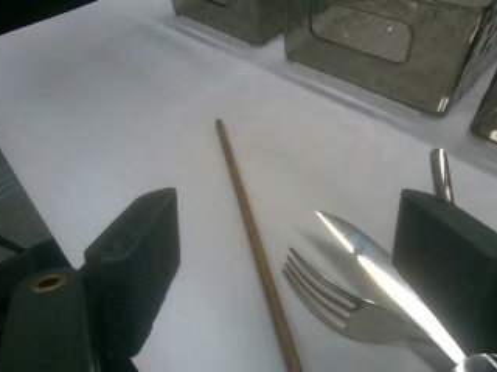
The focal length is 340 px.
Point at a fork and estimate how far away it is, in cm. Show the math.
Location: (351, 313)
Endpoints: (338, 330), (358, 297)
Span in the image = √((358 - 338)² + (330 - 297)²) = 39 px
Physical span ≈ 1.9 cm
Distance from the camera = focal length × physical span / span in the image = 340 × 1.9 / 39 = 16.6 cm
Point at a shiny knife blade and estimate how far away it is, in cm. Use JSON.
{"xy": [373, 259], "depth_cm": 17.8}
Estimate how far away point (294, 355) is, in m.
0.152
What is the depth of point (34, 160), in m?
0.258
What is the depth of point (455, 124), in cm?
23.8
